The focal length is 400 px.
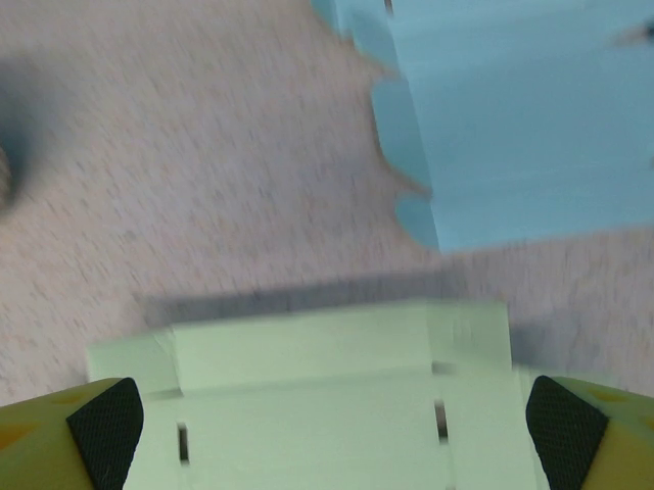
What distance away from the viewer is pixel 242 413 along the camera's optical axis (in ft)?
0.77

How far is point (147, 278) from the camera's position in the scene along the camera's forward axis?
26.8cm

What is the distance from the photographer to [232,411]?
0.24m

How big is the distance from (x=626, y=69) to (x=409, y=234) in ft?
0.64

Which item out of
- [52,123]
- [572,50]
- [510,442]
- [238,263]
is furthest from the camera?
[52,123]

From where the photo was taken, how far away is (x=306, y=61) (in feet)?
1.01

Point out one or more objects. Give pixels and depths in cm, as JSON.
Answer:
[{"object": "green box blank", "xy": [308, 388], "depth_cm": 23.6}]

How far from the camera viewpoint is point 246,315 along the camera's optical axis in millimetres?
255

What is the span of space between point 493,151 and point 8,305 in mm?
346

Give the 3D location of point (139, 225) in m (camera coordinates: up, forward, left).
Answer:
(0.017, 0.281, 0.133)

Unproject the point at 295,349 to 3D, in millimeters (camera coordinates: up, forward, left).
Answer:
(-59, 233, 19)

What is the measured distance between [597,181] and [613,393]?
8.80 inches

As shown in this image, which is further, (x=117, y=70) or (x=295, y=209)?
(x=117, y=70)

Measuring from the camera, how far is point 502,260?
0.822ft

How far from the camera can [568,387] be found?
0.262 feet

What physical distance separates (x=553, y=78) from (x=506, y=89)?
0.03 m

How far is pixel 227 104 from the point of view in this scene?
0.30 m

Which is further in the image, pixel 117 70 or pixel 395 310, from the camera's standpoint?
pixel 117 70
